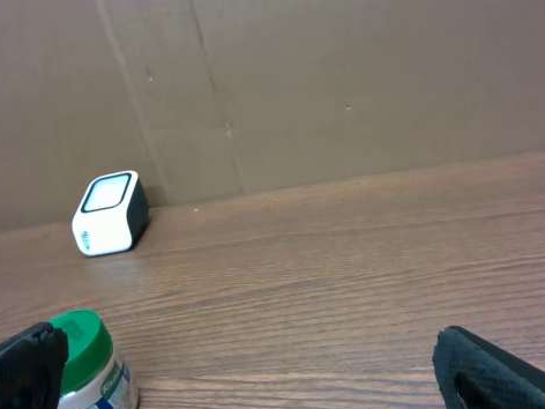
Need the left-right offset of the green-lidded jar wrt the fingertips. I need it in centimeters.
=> left: 11.4 centimeters
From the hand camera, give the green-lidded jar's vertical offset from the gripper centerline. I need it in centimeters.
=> down: 15.8 centimeters
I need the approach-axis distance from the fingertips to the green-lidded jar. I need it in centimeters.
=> 11.3 centimeters
